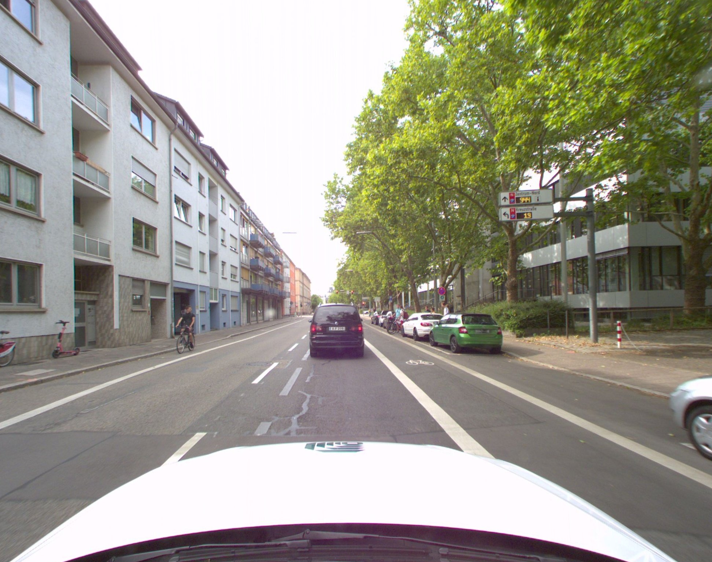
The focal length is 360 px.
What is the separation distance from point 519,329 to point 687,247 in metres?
11.1

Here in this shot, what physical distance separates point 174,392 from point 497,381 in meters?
6.55

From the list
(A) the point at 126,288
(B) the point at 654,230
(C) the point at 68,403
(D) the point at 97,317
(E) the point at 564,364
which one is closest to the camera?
(C) the point at 68,403

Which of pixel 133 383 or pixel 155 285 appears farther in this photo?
pixel 155 285

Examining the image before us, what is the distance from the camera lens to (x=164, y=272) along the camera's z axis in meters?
18.9

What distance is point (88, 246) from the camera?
13114 millimetres

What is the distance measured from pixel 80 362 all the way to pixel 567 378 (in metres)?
13.4

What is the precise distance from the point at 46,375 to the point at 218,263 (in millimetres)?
21014

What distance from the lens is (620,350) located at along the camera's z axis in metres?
11.9

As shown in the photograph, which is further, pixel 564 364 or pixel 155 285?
pixel 155 285

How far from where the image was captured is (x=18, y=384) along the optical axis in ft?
23.4

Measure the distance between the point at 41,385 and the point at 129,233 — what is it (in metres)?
10.1

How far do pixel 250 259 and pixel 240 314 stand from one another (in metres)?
7.74

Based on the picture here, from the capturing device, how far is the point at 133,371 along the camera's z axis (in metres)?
9.09

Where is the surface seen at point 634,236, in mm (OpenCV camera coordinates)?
(19364, -2973, 26921)

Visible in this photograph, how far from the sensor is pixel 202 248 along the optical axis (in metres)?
24.7

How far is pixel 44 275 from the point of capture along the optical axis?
10774 millimetres

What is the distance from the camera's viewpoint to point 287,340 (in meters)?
17.9

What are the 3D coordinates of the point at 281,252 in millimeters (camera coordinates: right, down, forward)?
(-13739, -5124, 63959)

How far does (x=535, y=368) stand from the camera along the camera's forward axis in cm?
967

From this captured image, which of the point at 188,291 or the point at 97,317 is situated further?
the point at 188,291

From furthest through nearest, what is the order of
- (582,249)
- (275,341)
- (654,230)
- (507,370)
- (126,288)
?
(582,249)
(654,230)
(275,341)
(126,288)
(507,370)

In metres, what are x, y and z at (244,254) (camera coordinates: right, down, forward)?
(-12.13, -2.81, 37.78)
